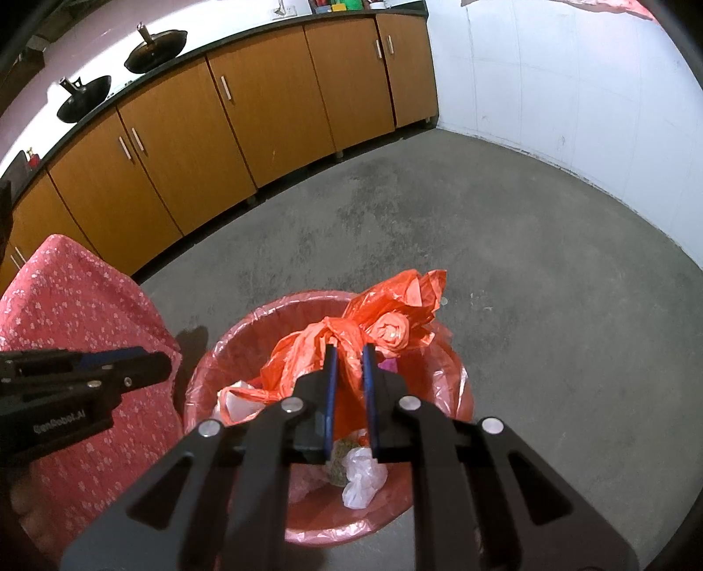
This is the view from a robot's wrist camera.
Is pixel (501, 416) nearer to the point the photo was taken from than the bin at (457, 395)? no
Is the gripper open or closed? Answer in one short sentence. The gripper is nearly closed.
What's the distance from my viewpoint to pixel (501, 370) (centimetres)? Tell me briefly. The depth is 45.2 centimetres.
distance from camera to the knotted orange plastic bag at (378, 316) (centimetres)? Tell me briefly. About 13.7 centimetres from the camera.
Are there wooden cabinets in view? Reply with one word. Yes
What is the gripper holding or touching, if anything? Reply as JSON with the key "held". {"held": "orange plastic bag"}
